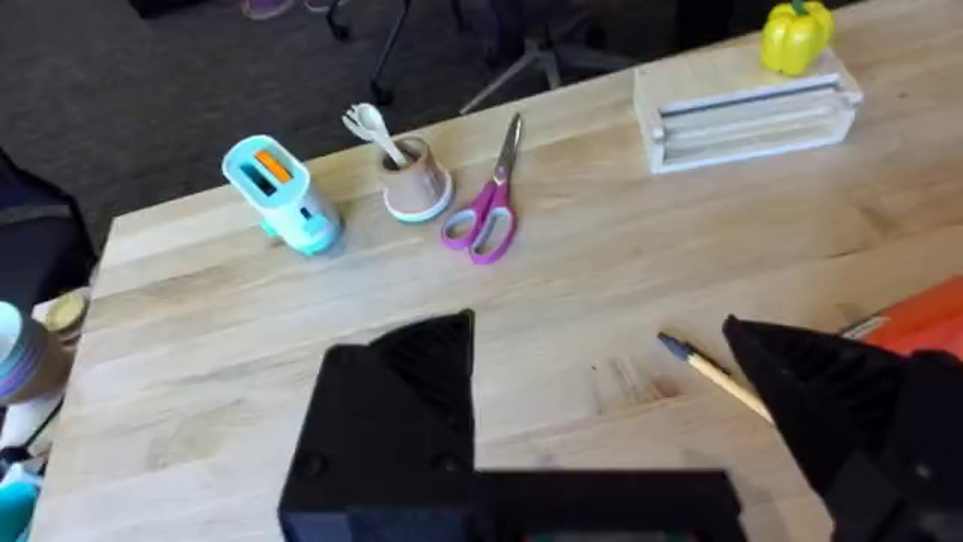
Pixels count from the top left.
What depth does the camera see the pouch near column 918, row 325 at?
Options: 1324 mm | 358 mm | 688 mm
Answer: 358 mm
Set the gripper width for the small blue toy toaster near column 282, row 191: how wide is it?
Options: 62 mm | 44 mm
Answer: 62 mm
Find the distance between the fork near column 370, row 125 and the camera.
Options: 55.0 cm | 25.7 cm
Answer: 55.0 cm
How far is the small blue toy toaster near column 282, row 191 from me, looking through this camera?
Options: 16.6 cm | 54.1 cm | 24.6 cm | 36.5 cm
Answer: 54.1 cm
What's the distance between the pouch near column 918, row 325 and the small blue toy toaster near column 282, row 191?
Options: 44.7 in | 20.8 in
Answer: 20.8 in
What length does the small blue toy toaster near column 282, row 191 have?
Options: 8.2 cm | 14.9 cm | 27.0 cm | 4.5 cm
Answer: 14.9 cm
